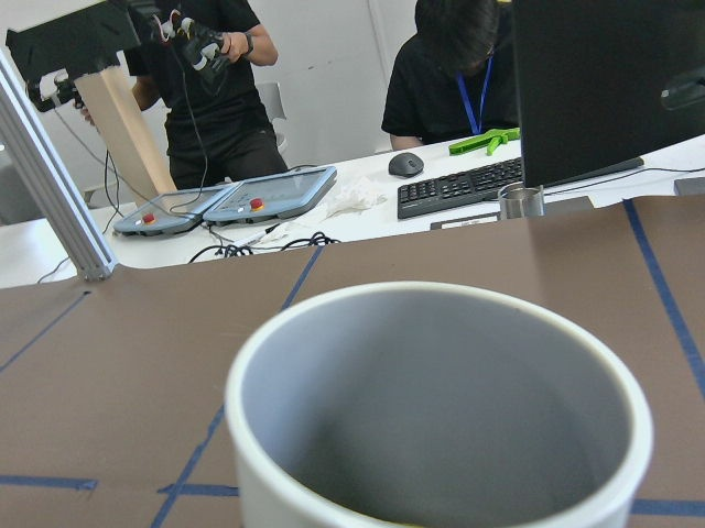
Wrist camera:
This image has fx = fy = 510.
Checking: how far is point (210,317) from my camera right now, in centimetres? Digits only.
65.2

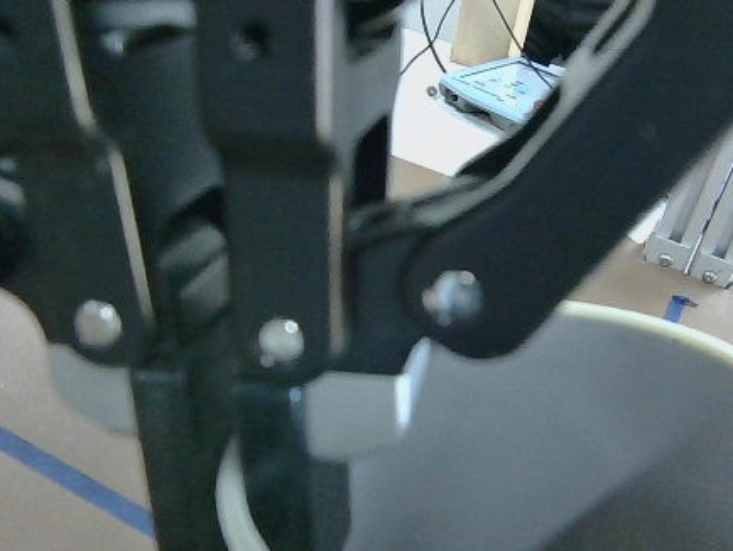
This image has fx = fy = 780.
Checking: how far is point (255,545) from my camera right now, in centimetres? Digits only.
8.4

